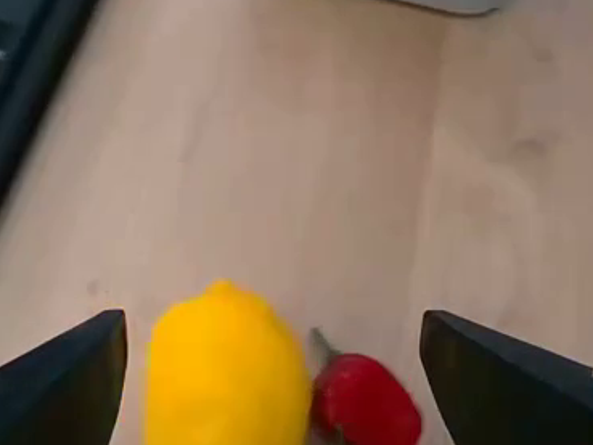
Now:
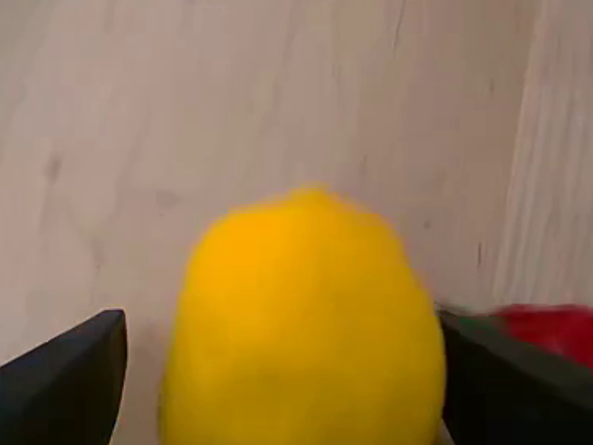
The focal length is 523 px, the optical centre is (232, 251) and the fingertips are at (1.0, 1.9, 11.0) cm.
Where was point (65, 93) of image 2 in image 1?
[101, 235]
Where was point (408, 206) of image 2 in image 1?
[336, 307]
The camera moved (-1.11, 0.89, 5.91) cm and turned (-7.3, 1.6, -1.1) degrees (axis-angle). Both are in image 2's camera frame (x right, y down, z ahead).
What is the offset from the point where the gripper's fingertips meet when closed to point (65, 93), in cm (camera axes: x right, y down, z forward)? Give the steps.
Same point in image 1: (101, 235)
Lens distortion: small
Corrected for the turn = (101, 235) rotated by (7.3, -1.6, 1.1) degrees = (85, 165)
Disparity in y = 165 − 93 = 72 px
Pixels from centre = 165 − 251 = -86 px
Depth = (focal length × move down − pixels from centre × move ahead) / disparity = (523 × 0.89 − (-86) × 5.91) / 72 = (465.47 − (-508.26)) / 72 = 973.73 / 72 = 13.5 cm
Right of the camera = (x − centre x) × depth / focal length = (65 − 232) × 13.5 / 523 = -4.3 cm
Down from the camera = (y − centre y) × depth / focal length = (93 − 251) × 13.5 / 523 = -4.1 cm
From the fingertips = (right, down, depth) − fingertips = (-4.3, -4.1, 13.5) − (1.0, 1.9, 11.0) = (-5.3, -6.0, 2.5) cm
If I closed now, would that point be between the fingertips? no
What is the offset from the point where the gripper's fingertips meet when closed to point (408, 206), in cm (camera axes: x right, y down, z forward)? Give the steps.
Same point in image 1: (336, 307)
Lens distortion: small
Corrected for the turn = (336, 307) rotated by (7.3, -1.6, 1.1) degrees = (320, 242)
Disparity in x = 320 − 408 = -88 px
Pixels from centre = 320 − 232 = 88 px
Depth = (focal length × move right − pixels from centre × move ahead) / disparity = (523 × (-1.11) − 88 × 5.91) / (-88) = (-580.53 − 520.08) / (-88) = -1100.61 / (-88) = 12.5 cm
Right of the camera = (x − centre x) × depth / focal length = (408 − 232) × 12.5 / 523 = 4.2 cm
Down from the camera = (y − centre y) × depth / focal length = (206 − 251) × 12.5 / 523 = -1.1 cm
From the fingertips = (right, down, depth) − fingertips = (4.2, -1.1, 12.5) − (1.0, 1.9, 11.0) = (3.2, -3.0, 1.5) cm
If I closed now, would that point be between the fingertips? no
